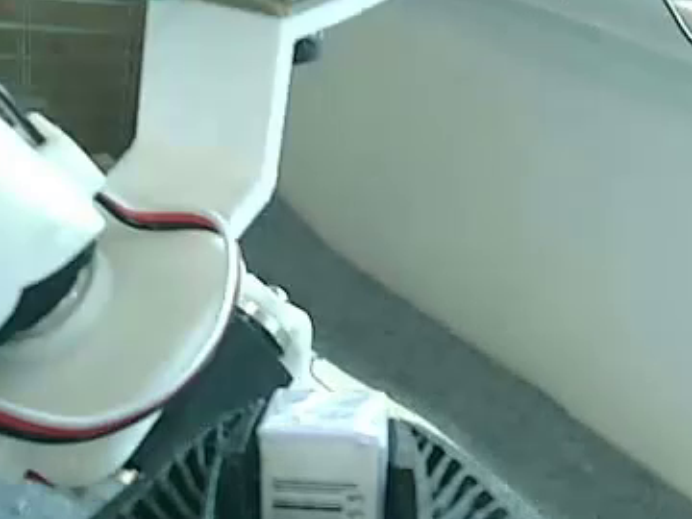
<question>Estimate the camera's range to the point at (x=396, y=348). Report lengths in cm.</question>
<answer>I'd estimate 61.0 centimetres.</answer>
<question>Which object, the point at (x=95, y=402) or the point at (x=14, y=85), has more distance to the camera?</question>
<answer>That would be the point at (x=14, y=85).</answer>
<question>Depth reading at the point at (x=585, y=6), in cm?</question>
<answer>It's roughly 48.2 centimetres from the lens.</answer>
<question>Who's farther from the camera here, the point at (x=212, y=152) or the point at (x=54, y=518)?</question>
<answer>That's the point at (x=54, y=518).</answer>
